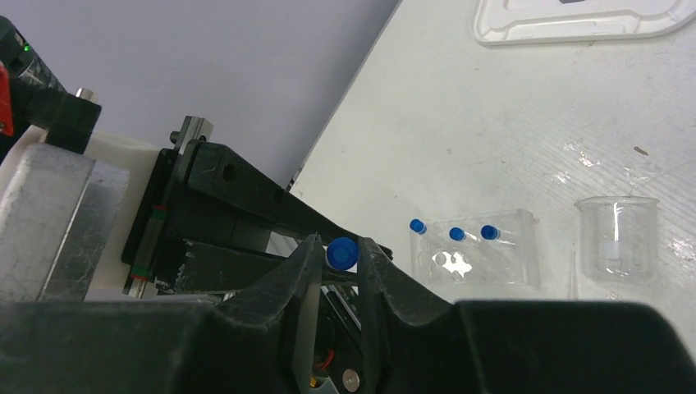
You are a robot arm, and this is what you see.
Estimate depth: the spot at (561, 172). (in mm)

The spot at (561, 172) sits about 368 mm away.

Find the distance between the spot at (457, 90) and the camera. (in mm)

Around 466 mm.

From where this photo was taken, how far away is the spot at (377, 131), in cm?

Roughly 55 cm.

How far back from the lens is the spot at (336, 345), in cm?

The depth is 53 cm.

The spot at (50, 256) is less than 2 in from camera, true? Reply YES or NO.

NO

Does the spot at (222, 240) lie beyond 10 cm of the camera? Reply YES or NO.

YES

